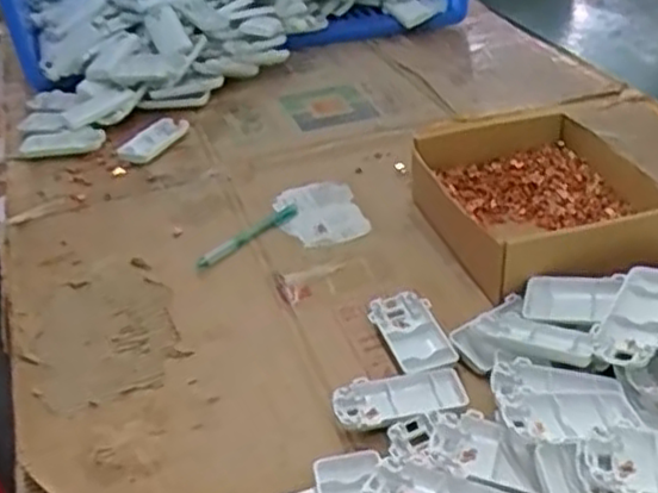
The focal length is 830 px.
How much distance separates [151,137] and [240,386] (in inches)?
17.43

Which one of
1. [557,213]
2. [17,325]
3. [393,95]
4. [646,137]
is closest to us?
[17,325]

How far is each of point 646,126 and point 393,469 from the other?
24.87 inches

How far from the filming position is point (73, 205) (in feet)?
2.867

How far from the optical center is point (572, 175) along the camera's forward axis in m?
0.825

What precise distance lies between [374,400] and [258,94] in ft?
1.968

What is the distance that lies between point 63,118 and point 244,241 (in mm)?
338

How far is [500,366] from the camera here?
602mm

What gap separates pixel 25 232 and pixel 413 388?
0.436 m

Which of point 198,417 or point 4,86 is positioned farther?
point 4,86

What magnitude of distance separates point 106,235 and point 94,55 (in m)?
0.363

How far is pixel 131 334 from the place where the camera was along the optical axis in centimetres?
71.4

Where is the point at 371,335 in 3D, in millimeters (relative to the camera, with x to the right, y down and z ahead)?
(35, 74, 690)

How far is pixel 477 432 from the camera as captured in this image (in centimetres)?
55.8

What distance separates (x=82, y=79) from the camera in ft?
3.528

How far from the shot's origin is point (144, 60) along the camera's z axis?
3.548 feet

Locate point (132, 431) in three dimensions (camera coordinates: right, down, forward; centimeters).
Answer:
(-14.7, 13.9, 62.4)

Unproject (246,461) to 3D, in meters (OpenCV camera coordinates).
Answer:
(-0.058, 0.150, 0.580)

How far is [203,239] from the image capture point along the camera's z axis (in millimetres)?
815

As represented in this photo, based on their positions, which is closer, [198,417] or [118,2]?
[198,417]

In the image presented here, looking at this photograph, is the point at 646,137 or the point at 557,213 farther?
the point at 646,137

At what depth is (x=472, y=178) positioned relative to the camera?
0.851 m

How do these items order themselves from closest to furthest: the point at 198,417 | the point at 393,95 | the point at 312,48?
the point at 198,417
the point at 393,95
the point at 312,48
